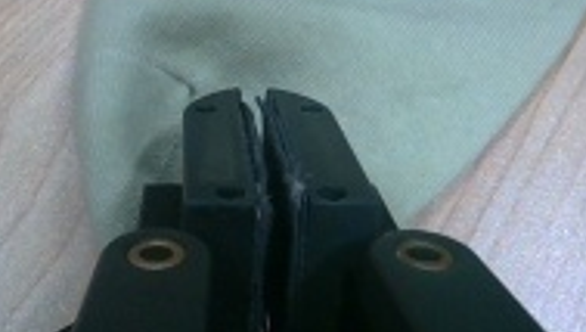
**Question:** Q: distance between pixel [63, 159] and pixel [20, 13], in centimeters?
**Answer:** 3.2

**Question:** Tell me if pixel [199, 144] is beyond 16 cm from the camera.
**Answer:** no

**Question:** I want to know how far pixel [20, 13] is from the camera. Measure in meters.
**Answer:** 0.119

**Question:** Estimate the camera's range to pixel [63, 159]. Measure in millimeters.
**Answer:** 108

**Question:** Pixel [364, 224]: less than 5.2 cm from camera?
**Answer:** no

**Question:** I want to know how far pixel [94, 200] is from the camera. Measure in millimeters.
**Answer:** 101

